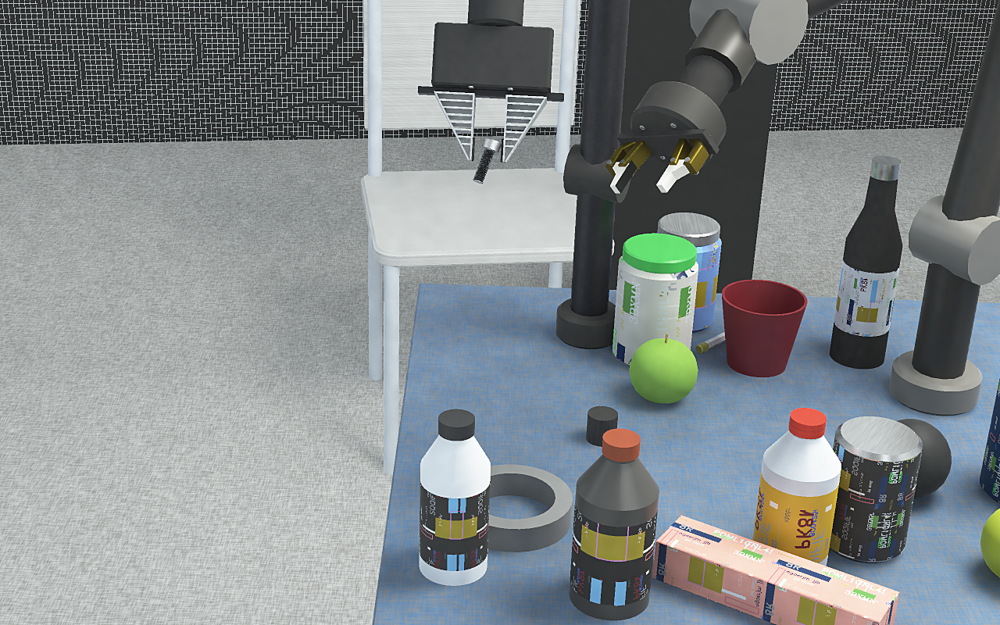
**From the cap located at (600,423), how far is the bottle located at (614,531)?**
0.28 m

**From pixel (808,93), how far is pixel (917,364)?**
3.32 m

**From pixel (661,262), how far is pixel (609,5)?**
0.27 m

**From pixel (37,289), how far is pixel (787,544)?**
2.65 m

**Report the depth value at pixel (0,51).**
4.33 m

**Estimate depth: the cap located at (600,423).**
1.47 m

